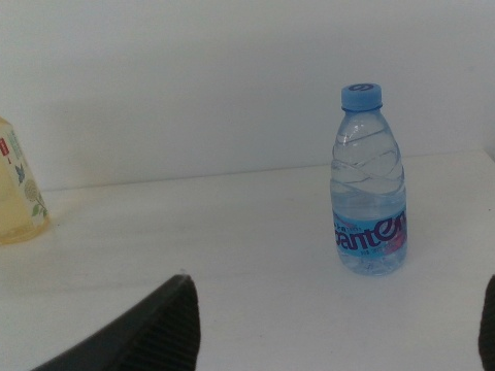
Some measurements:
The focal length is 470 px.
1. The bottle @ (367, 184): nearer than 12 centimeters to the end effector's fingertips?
no
